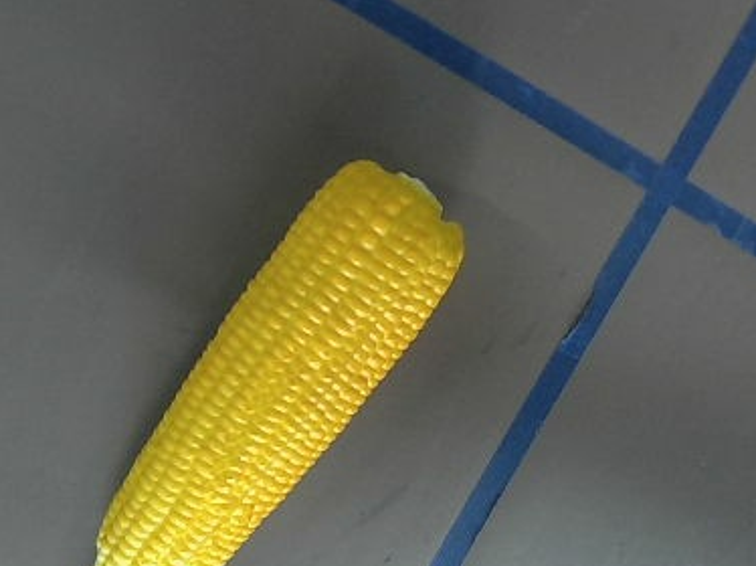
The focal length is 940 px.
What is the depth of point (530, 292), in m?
0.321
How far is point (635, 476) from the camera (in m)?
0.334
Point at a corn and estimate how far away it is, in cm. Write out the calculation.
Pixel: (364, 265)
Endpoints: (192, 371), (315, 460)
Span in pixels = sqrt((315 - 192)**2 + (460 - 371)**2) = 152 px
Actual span ~ 4.6 cm
Depth = focal length * actual span / span in pixels = 940 * 4.6 / 152 = 28.4 cm
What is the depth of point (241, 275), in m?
0.313
